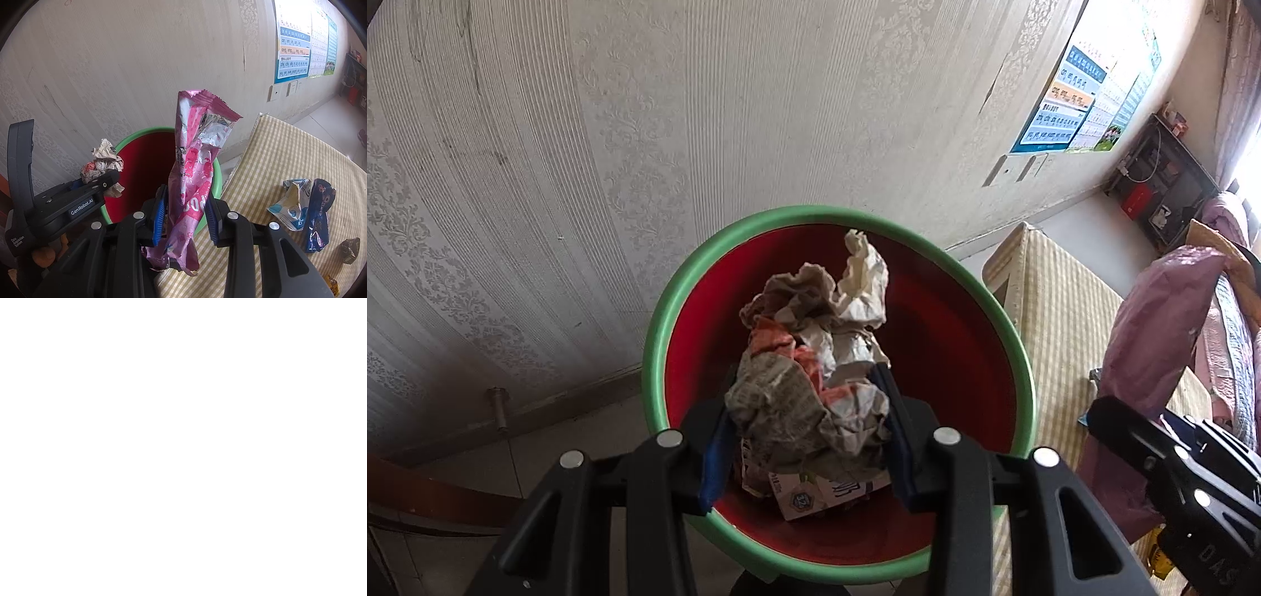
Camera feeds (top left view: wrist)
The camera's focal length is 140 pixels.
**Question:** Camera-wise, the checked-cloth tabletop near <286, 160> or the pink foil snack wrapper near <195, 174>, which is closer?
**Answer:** pink foil snack wrapper

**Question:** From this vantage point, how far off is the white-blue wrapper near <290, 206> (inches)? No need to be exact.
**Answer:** 6

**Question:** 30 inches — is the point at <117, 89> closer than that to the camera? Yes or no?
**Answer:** yes

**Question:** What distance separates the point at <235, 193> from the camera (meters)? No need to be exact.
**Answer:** 0.21

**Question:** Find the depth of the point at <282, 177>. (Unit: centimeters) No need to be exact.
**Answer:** 21

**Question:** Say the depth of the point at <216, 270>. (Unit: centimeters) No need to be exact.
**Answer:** 15

